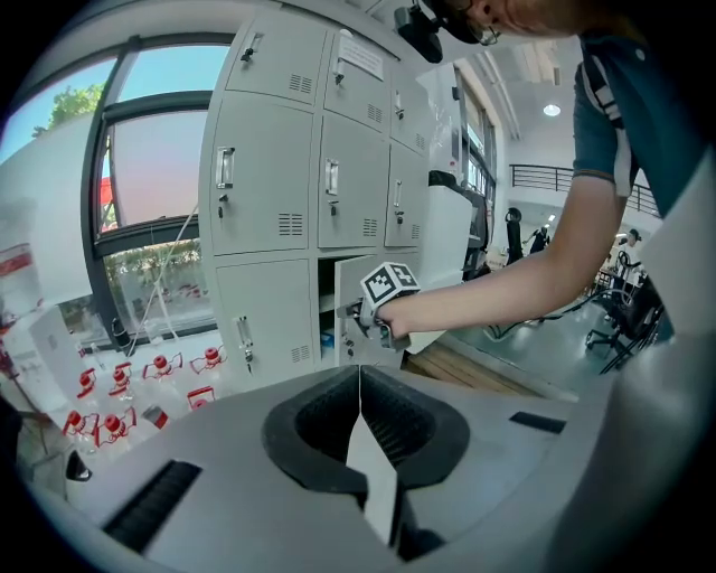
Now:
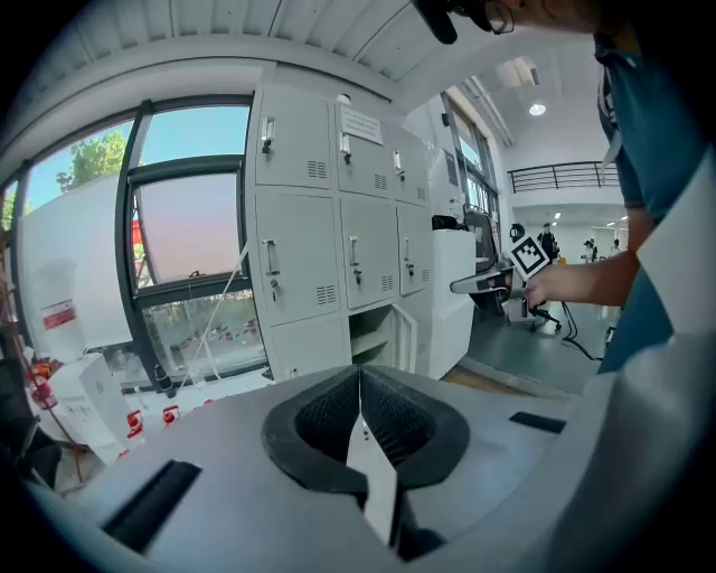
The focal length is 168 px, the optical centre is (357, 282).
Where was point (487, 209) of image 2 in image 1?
[484, 194]
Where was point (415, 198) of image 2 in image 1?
[413, 144]
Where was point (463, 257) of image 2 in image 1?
[458, 224]
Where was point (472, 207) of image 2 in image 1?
[470, 186]
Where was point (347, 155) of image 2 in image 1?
[339, 76]
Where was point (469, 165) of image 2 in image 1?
[472, 146]
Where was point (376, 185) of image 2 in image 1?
[369, 115]
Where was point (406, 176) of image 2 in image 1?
[405, 116]
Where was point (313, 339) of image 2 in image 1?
[270, 281]
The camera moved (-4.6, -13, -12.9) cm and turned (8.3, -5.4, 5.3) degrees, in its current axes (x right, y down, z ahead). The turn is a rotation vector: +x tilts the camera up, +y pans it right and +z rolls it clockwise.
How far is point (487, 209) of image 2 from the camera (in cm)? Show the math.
In image 1: (484, 194)
Lens distortion: too large to triangulate
Depth by eye ~ 360.1 cm
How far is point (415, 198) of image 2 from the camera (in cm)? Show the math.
In image 1: (413, 144)
Lens distortion: too large to triangulate
Depth by eye ~ 86.5 cm
